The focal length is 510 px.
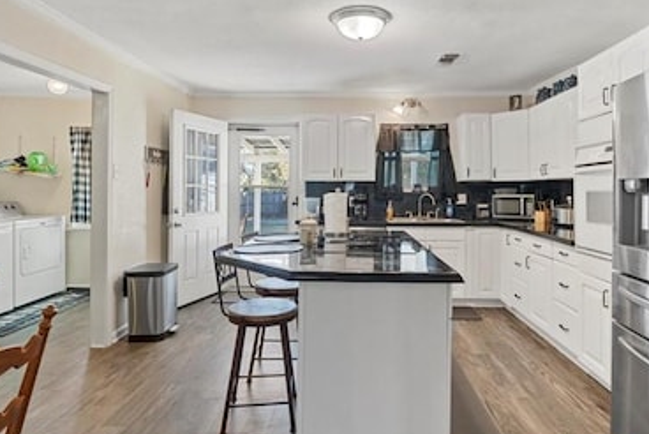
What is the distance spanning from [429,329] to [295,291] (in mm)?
1275

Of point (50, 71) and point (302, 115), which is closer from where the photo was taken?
point (50, 71)

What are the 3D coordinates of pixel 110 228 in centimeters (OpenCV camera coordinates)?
(-172, 8, 429)

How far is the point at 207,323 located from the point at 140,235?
3.34 ft

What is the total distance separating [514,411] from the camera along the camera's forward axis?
9.75 ft

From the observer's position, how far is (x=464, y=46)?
157 inches

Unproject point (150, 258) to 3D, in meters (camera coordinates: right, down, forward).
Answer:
(-1.72, 0.40, 5.29)

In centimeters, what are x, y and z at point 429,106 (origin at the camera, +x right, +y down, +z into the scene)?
(127, -133, 603)

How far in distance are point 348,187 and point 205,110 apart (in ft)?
6.47

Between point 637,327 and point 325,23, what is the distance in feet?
8.48

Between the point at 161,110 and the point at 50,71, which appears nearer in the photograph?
the point at 50,71

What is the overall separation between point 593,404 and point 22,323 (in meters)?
4.73

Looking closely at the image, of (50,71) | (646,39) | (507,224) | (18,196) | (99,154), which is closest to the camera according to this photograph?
(646,39)

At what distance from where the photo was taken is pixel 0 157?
6310 mm

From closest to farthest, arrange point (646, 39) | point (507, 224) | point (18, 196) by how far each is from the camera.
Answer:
point (646, 39) < point (507, 224) < point (18, 196)

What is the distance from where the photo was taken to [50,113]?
6308mm

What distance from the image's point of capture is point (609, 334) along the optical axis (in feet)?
10.2

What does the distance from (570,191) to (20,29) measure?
480 centimetres

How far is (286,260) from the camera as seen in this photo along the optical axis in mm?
2471

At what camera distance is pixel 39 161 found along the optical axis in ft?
20.2

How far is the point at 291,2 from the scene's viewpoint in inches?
120

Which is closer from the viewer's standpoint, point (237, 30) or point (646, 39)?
point (646, 39)

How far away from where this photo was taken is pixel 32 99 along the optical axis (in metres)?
6.31
